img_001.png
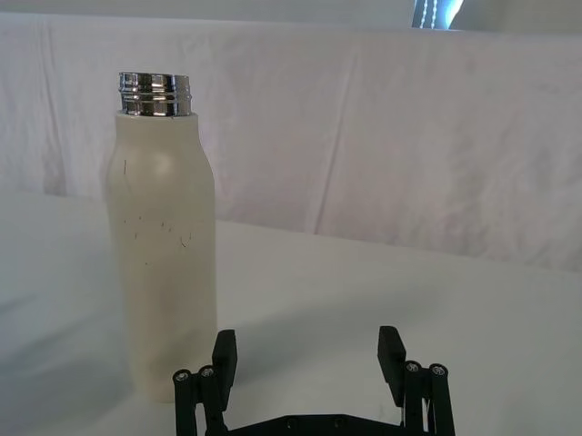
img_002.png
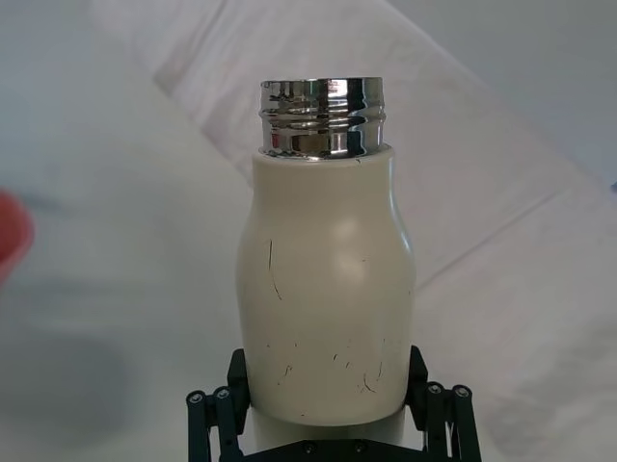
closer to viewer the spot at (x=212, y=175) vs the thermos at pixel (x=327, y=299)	thermos at pixel (x=327, y=299)
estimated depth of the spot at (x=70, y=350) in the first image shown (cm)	30
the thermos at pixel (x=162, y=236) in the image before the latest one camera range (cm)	21
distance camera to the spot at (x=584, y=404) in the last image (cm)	48
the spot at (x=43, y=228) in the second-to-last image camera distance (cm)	53
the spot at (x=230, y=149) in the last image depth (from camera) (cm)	62
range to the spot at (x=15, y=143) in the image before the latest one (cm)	70
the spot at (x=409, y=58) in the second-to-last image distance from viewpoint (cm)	50
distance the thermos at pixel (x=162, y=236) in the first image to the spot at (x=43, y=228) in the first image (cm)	43
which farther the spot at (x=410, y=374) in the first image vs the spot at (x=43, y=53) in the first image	spot at (x=43, y=53) in the first image
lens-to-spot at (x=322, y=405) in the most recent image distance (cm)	14
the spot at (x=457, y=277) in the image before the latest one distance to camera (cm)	47
